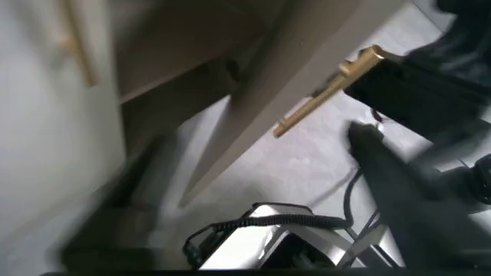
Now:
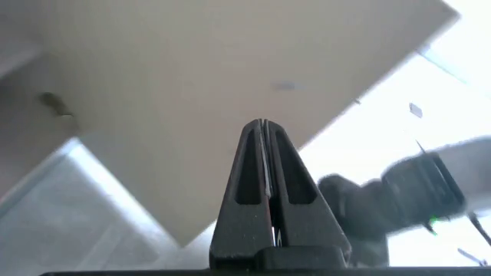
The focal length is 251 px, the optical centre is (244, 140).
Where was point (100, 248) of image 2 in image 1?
[222, 188]
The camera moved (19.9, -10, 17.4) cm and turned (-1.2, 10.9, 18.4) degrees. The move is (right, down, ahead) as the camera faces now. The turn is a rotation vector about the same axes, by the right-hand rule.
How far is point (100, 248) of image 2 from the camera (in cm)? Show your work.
In image 1: (222, 188)
Lens distortion: small
Corrected for the turn = (222, 188) rotated by (1.2, -10.9, -18.4) degrees = (190, 196)
Shift in x = 190 − 100 = 90 px
Pixels from centre = 190 − 244 = -54 px
Depth = (focal length × move right − pixels from centre × move ahead) ÷ shift = (251 × 19.9 − (-54) × 17.4) ÷ 90 = (4994.9 − (-939.6)) ÷ 90 = 5934.5 ÷ 90 = 65.9 cm
